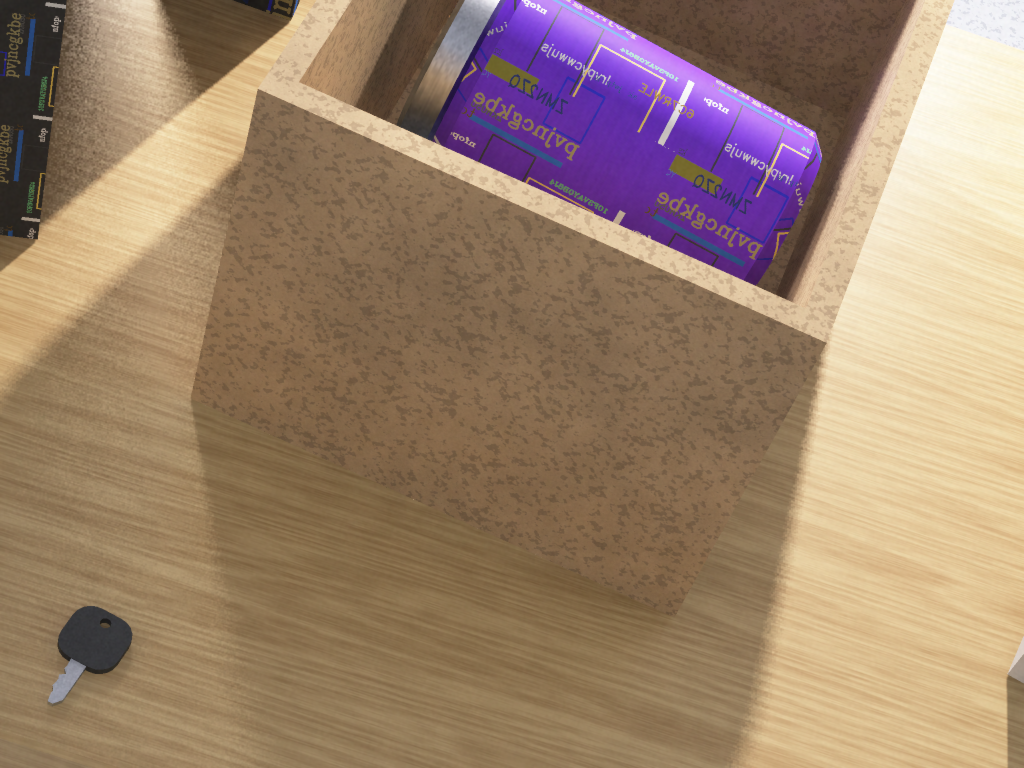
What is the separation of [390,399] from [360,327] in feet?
0.116

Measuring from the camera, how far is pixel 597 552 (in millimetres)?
871

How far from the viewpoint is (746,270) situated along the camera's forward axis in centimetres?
86.6

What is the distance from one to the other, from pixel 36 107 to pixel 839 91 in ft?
1.234

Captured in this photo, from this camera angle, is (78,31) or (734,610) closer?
(734,610)

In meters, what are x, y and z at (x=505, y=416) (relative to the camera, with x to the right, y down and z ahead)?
(-0.002, 0.011, 0.834)

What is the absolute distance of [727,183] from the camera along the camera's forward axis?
2.817 feet

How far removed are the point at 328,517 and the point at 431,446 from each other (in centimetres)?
4.9

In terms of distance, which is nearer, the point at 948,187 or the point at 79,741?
the point at 79,741

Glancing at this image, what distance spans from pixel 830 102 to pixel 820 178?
44 mm

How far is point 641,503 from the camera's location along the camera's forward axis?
0.842 m

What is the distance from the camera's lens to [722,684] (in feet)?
2.855

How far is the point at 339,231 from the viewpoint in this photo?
0.795 meters

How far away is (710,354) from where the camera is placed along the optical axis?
30.49 inches

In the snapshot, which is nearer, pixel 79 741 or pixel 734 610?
pixel 79 741

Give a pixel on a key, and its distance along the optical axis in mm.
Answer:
(89,647), 814 mm

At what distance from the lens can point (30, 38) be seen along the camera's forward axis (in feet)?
2.729

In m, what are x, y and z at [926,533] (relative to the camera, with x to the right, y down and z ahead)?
(0.164, 0.059, 0.936)
